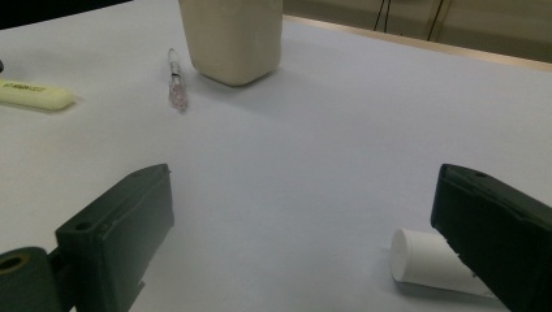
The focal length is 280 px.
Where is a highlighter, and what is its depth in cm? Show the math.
Pixel: (48, 98)
Edges: (35, 106), (38, 84)
Apparent size = √((38 − 35)² + (106 − 84)²) = 22 px
Real size ≈ 2.1 cm
Distance from the camera = focal length × real size ÷ apparent size = 280 × 2.1 ÷ 22 = 26.7 cm
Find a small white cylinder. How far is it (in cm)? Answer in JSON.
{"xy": [426, 263], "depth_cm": 12.6}
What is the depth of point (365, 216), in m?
0.170
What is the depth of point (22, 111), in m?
0.262
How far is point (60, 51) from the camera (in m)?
0.372
